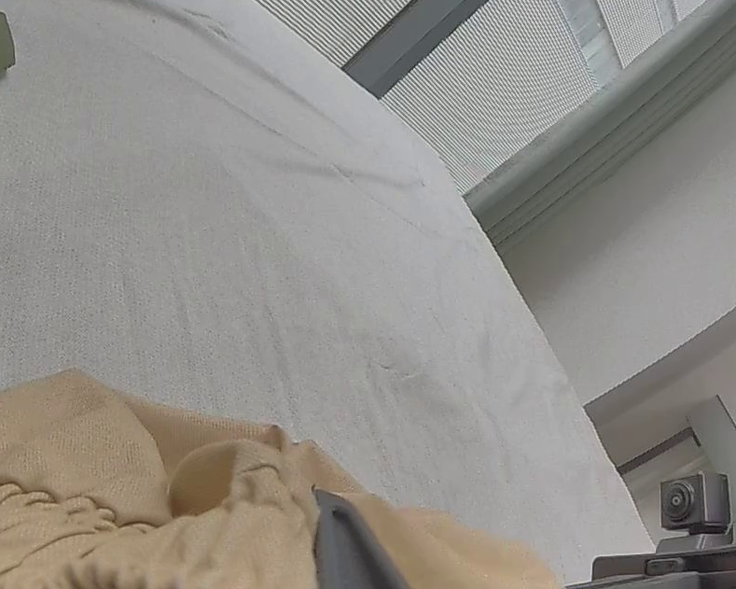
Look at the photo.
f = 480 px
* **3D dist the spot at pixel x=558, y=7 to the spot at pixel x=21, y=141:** 1.6 meters.
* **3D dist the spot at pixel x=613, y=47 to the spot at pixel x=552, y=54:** 0.3 meters.
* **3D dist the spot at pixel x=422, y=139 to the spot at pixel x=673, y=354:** 1.3 meters.
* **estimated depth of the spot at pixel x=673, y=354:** 1.8 meters.
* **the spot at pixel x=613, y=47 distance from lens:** 1.6 meters.
